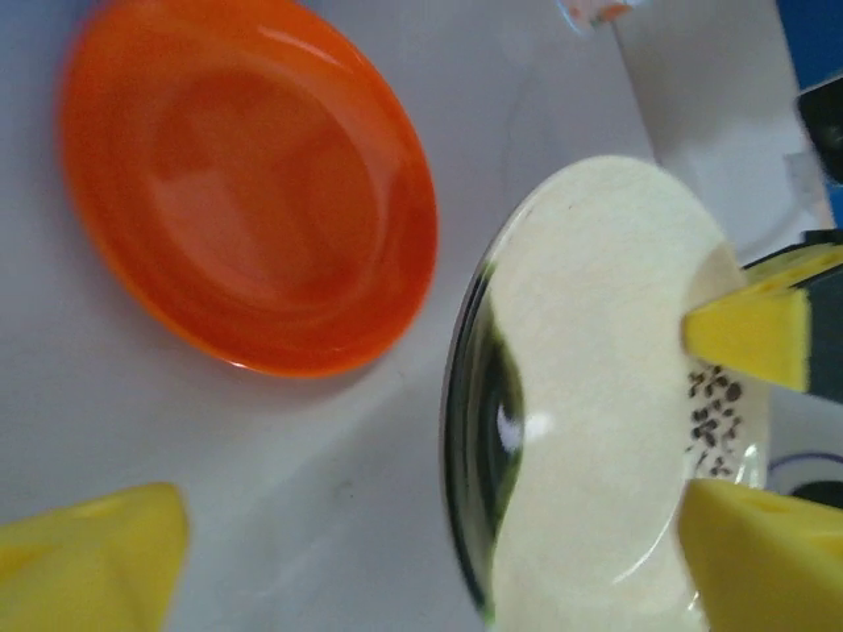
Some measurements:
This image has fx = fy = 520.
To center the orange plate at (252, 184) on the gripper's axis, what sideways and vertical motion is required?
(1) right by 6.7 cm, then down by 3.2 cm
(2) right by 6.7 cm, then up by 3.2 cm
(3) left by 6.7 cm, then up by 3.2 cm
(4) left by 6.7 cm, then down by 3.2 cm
3
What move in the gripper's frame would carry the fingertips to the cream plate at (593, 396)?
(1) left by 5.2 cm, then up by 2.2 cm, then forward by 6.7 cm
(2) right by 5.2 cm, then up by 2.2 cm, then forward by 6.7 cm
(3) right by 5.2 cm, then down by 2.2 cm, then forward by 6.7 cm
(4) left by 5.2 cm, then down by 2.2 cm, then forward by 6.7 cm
3
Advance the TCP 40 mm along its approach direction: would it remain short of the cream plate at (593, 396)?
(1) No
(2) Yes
2
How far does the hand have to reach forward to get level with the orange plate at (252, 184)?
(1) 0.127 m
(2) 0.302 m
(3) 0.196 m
1
